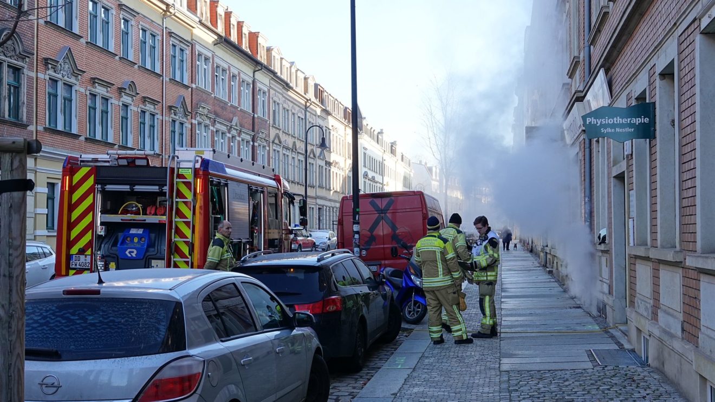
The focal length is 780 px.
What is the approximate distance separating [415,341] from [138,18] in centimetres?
2424

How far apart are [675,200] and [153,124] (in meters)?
28.3

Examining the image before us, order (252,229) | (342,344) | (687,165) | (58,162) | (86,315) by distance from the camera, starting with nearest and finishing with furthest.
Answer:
(86,315), (687,165), (342,344), (252,229), (58,162)

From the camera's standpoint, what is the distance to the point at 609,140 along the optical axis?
1246 cm

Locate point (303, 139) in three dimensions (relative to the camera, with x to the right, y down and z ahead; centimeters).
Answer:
(-419, -480, 6084)

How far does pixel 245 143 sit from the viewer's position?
46.4 metres

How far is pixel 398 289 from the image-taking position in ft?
44.9

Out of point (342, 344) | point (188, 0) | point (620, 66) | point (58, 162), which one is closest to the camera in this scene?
point (342, 344)

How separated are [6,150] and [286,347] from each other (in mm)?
3040

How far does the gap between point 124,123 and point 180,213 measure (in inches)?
793

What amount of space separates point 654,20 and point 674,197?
6.58 ft

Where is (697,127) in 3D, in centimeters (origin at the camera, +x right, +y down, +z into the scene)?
(289, -62, 666)

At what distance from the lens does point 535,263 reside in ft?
108

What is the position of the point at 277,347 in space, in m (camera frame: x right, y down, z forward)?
(-0.58, 1.07, 5.71)

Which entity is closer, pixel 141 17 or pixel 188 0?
pixel 141 17

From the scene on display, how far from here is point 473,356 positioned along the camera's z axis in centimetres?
998

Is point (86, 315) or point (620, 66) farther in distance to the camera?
point (620, 66)

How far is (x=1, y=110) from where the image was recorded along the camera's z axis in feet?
75.4

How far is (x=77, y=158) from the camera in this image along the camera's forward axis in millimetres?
12633

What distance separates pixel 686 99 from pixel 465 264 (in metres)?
4.90

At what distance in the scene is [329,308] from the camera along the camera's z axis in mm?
8461

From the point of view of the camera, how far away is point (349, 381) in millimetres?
8805

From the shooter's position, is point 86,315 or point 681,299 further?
point 681,299
